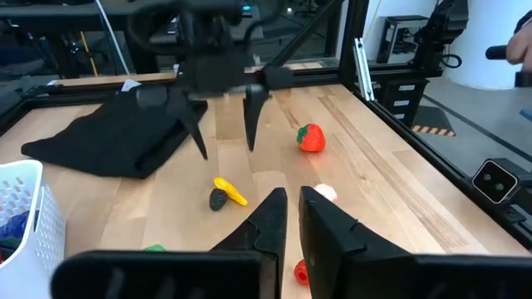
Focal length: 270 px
Calling sorted(objects, key=lambda o: o.y) on pixel coordinates with y pointing down, which is last, the strawberry near (311, 137) or the dark berry?
Answer:
The dark berry
If this image loads line by line from the bottom up, which of the strawberry near (311, 137) or the dark berry appears on screen first?
Answer:
The dark berry
Moving a pointer leftward across the image, is the strawberry near (311, 137) reached after the dark berry?
Answer:
No
If I nudge the strawberry near (311, 137) horizontally to decrease its separation from the gripper, does it move right or left?
Answer:
Left
